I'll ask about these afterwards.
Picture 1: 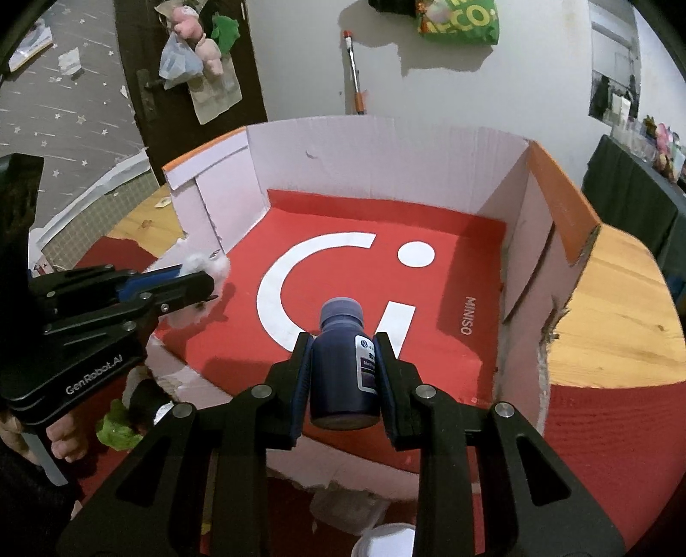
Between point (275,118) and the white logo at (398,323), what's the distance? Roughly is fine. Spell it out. one hundred sixty-four centimetres
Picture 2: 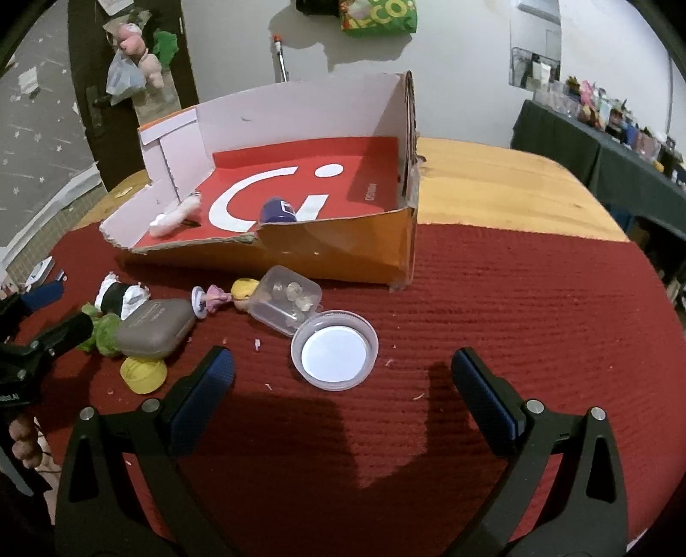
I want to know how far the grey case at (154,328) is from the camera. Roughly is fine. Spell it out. twelve centimetres
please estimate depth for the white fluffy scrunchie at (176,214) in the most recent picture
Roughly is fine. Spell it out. twenty centimetres
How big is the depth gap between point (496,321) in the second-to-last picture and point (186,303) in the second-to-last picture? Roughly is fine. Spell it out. three centimetres
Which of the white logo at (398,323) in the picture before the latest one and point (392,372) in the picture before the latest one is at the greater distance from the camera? the white logo at (398,323) in the picture before the latest one
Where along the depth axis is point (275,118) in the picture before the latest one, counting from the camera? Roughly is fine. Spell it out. one hundred forty-one centimetres
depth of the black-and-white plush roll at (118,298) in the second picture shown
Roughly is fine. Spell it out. fifteen centimetres
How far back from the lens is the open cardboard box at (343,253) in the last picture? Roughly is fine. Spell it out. thirteen centimetres
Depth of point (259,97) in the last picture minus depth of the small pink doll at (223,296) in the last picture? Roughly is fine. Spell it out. twelve centimetres
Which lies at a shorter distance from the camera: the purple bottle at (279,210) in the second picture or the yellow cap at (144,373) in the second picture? the yellow cap
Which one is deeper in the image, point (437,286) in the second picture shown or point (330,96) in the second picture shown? point (330,96) in the second picture shown
